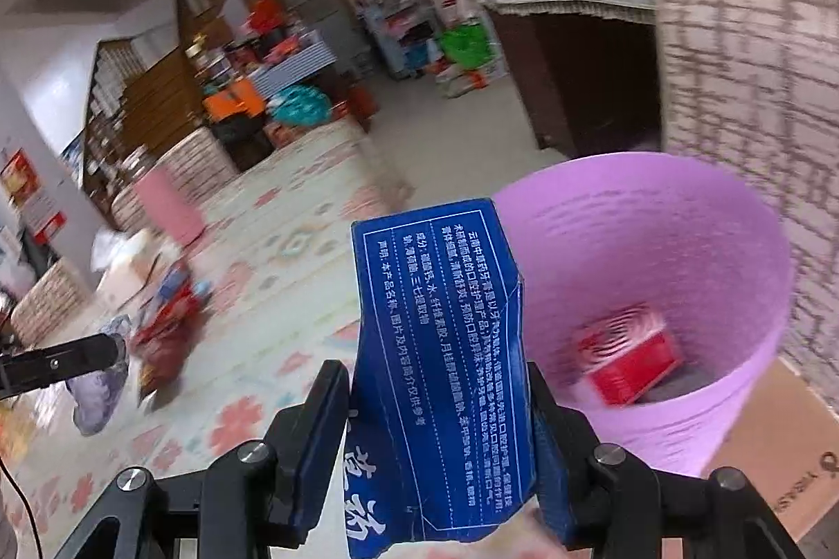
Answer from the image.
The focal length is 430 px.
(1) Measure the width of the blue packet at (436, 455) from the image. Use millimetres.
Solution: 44 mm
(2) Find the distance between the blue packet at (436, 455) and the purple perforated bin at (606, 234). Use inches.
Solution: 10.8 in
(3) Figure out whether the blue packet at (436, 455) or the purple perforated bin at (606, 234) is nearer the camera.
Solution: the blue packet
